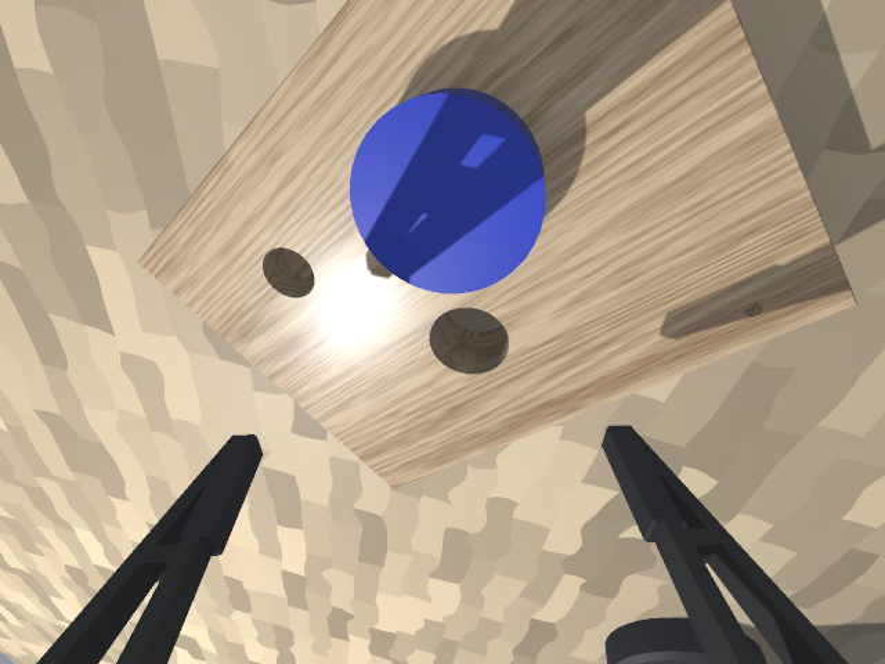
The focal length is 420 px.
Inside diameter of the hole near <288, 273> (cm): 1.7
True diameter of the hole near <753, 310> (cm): 0.4
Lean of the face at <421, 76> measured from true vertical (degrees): 90
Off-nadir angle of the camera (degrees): 35
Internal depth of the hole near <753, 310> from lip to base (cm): 0.4
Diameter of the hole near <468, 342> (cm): 2.6
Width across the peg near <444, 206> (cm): 4.5
